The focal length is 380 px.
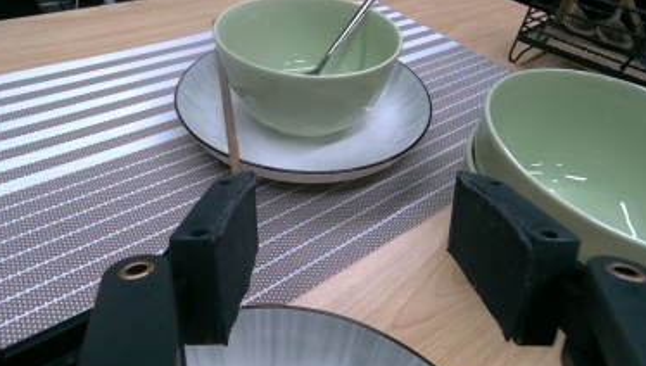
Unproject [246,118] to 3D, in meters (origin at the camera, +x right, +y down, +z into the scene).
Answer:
(-0.058, -0.049, 0.280)

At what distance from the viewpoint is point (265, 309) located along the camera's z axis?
0.143 m

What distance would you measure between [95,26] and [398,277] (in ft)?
1.274

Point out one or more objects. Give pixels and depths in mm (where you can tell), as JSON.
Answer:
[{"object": "black wire basket", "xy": [608, 12]}, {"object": "empty green bowl", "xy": [593, 152], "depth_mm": 213}, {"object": "white plate", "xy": [384, 135], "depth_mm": 273}, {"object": "grey plate", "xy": [315, 353], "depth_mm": 146}]

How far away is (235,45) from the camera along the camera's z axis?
25.9 centimetres

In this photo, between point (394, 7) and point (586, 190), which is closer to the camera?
point (586, 190)

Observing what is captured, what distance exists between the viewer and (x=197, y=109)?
10.42 inches

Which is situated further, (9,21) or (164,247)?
(9,21)

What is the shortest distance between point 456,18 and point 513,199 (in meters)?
0.458

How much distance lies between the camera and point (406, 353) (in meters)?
0.136

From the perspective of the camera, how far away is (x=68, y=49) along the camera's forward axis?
343 mm

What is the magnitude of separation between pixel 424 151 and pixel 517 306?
0.708ft

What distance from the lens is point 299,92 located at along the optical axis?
20.8cm

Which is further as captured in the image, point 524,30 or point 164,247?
point 524,30

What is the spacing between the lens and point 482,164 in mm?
165

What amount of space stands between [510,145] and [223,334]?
7.57 inches

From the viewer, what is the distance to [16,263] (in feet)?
0.625

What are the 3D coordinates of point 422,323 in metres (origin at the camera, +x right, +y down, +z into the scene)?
(0.049, 0.070, 0.186)
